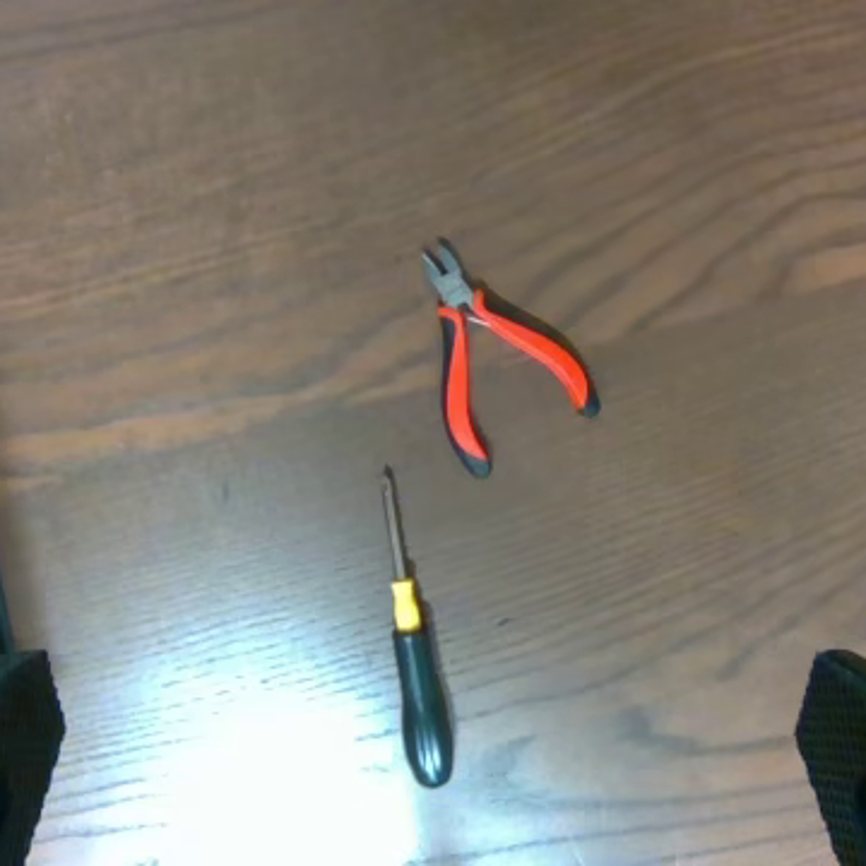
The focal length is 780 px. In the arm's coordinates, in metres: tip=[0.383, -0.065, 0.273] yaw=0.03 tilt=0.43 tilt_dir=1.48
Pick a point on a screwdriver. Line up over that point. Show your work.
Screwdriver: at (426, 713)
Where the gripper would land: (394, 501)
Offset right in the image ≈ 0.016 m
Offset up in the image ≈ -0.100 m
Image right, in the arm's axes = (cos(yaw), sin(yaw)) = (cos(0.03), sin(0.03)) = (1.000, 0.030)
Image up, in the arm's axes = (-sin(yaw), cos(yaw)) = (-0.030, 1.000)
Move = offset right × image right + offset up × image up = 0.016 × (1.000, 0.030) + (-0.100) × (-0.030, 1.000) = (0.019, -0.100) m
Goal = tip + move = (0.383, -0.065) + (0.019, -0.100) = (0.402, -0.165) m
Length of the move = √(0.019² + (-0.100)²) = 0.102 m
Already lined up (within 0.02 m)? 0.102 ≥ 0.02, so no
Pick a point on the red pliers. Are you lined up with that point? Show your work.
Red pliers: at (470, 304)
Where the gripper would land: (394, 501)
Offset right in the image ≈ 0.034 m
Offset up in the image ≈ 0.094 m
Image right, in the arm's axes = (cos(yaw), sin(yaw)) = (cos(0.03), sin(0.03)) = (1.000, 0.030)
Image up, in the arm's axes = (-sin(yaw), cos(yaw)) = (-0.030, 1.000)
Move = offset right × image right + offset up × image up = 0.034 × (1.000, 0.030) + 0.094 × (-0.030, 1.000) = (0.031, 0.095) m
Goal = tip + move = (0.383, -0.065) + (0.031, 0.095) = (0.414, 0.030) m
Length of the move = √(0.031² + 0.095²) = 0.100 m
Lined up (within 0.02 m)? 0.100 ≥ 0.02, so no
